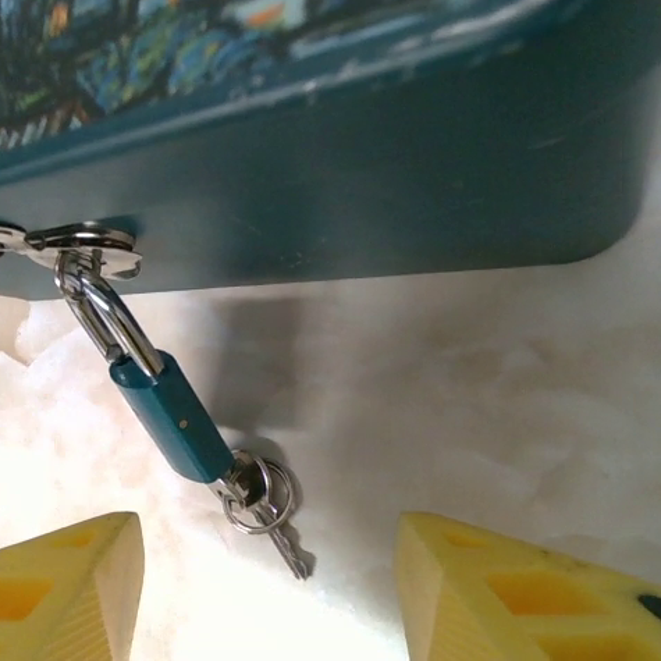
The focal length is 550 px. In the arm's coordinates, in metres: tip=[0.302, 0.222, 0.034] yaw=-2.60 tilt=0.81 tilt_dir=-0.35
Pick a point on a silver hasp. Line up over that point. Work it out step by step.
Silver hasp: at (29, 244)
Spot straight below the gripper: (330, 518)
Offset right in the image ≈ -0.019 m
Offset up in the image ≈ 0.046 m
Image right, in the arm's axes = (cos(yaw), sin(yaw)) = (cos(-2.60), sin(-2.60)) = (-0.857, -0.516)
Image up, in the arm's axes = (-sin(yaw), cos(yaw)) = (0.516, -0.857)
Move = offset right × image right + offset up × image up = -0.019 × (-0.857, -0.516) + 0.046 × (0.516, -0.857) = (0.040, -0.030) m
New position = tip + move = (0.302, 0.222) + (0.040, -0.030) = (0.342, 0.192) m
Length of the move = √(0.040² + (-0.030)²) = 0.050 m
Lined up already (within 0.02 m)? 0.050 ≥ 0.02, so no
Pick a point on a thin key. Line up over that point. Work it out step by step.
Thin key: at (287, 547)
Spot straight below the gripper: (330, 518)
Offset right in the image ≈ -0.010 m
Offset up in the image ≈ -0.007 m
Image right, in the arm's axes = (cos(yaw), sin(yaw)) = (cos(-2.60), sin(-2.60)) = (-0.857, -0.516)
Image up, in the arm's axes = (-sin(yaw), cos(yaw)) = (0.516, -0.857)
Move = offset right × image right + offset up × image up = -0.010 × (-0.857, -0.516) + (-0.007) × (0.516, -0.857) = (0.005, 0.011) m
New position = tip + move = (0.302, 0.222) + (0.005, 0.011) = (0.307, 0.233) m
Length of the move = √(0.005² + 0.011²) = 0.012 m
Lined up already (within 0.02 m)? 0.012 < 0.02, so yes
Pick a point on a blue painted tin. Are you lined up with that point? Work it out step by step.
Blue painted tin: at (376, 173)
Spot straight below the gripper: (330, 518)
Offset right in the image ≈ 0.034 m
Offset up in the image ≈ 0.045 m
Image right, in the arm's axes = (cos(yaw), sin(yaw)) = (cos(-2.60), sin(-2.60)) = (-0.857, -0.516)
Image up, in the arm's axes = (-sin(yaw), cos(yaw)) = (0.516, -0.857)
Move = offset right × image right + offset up × image up = 0.034 × (-0.857, -0.516) + 0.045 × (0.516, -0.857) = (-0.006, -0.056) m
New position = tip + move = (0.302, 0.222) + (-0.006, -0.056) = (0.296, 0.166) m
Length of the move = √((-0.006)² + (-0.056)²) = 0.056 m
Lined up (within 0.02 m)? 0.056 ≥ 0.02, so no
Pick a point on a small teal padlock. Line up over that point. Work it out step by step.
Small teal padlock: at (170, 419)
Spot straight below the gripper: (330, 518)
Offset right in the image ≈ -0.018 m
Offset up in the image ≈ 0.020 m
Image right, in the arm's axes = (cos(yaw), sin(yaw)) = (cos(-2.60), sin(-2.60)) = (-0.857, -0.516)
Image up, in the arm's axes = (-sin(yaw), cos(yaw)) = (0.516, -0.857)
Move = offset right × image right + offset up × image up = -0.018 × (-0.857, -0.516) + 0.020 × (0.516, -0.857) = (0.026, -0.008) m
New position = tip + move = (0.302, 0.222) + (0.026, -0.008) = (0.328, 0.214) m
Length of the move = √(0.026² + (-0.008)²) = 0.027 m
Lined up already (within 0.02 m)? 0.027 ≥ 0.02, so no
